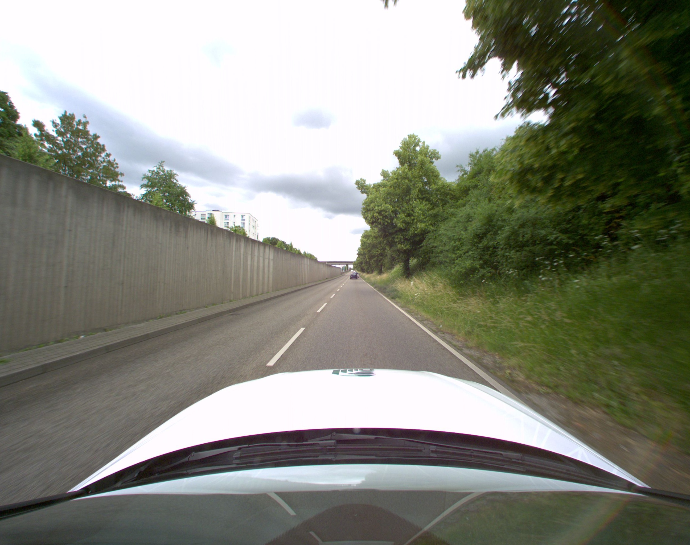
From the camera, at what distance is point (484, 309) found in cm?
622

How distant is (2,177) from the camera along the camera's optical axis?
430 centimetres

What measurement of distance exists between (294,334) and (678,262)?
7.45m

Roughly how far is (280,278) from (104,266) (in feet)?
48.0

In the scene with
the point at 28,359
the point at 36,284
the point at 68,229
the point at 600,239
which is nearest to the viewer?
the point at 28,359

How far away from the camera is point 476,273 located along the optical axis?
9413 millimetres

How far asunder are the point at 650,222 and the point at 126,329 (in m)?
9.90

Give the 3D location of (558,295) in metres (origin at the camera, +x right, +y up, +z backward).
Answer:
(4.64, -0.53, -5.75)

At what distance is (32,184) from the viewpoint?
15.4 ft

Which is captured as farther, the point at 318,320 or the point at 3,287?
the point at 318,320

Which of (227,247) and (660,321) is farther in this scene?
(227,247)

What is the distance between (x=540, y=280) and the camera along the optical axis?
6.90 metres

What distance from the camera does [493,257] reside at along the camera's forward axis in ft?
30.2

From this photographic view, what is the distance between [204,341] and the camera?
5926 millimetres

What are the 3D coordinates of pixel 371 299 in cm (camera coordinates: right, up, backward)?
(124, -164, -1503)

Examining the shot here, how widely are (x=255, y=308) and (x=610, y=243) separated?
37.8 ft

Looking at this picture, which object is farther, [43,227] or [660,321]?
[43,227]

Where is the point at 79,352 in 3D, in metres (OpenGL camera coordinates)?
(-4.88, -1.46, -4.67)

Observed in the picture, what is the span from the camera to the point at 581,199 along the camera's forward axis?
11.1 ft

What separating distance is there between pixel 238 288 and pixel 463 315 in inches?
417

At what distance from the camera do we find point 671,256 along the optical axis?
4.50 metres

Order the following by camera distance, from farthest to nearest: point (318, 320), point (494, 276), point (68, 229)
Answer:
1. point (494, 276)
2. point (318, 320)
3. point (68, 229)

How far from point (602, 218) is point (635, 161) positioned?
3838 millimetres
